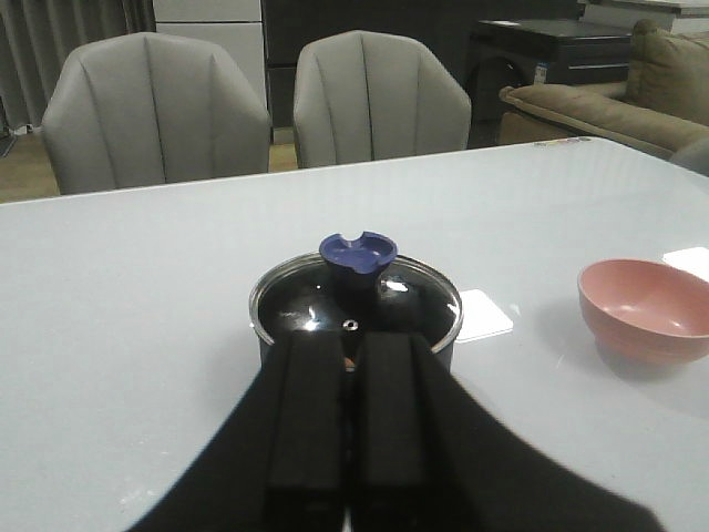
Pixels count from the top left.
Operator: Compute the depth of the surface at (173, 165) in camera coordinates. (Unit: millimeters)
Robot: Its depth is about 1339mm.
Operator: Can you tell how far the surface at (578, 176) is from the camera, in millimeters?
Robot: I'd say 953mm.
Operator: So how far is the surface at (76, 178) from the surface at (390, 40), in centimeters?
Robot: 83.8cm
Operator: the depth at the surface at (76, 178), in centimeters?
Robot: 118.2cm.
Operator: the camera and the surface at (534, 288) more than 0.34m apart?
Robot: Yes.
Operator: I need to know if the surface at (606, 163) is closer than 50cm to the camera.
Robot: No.
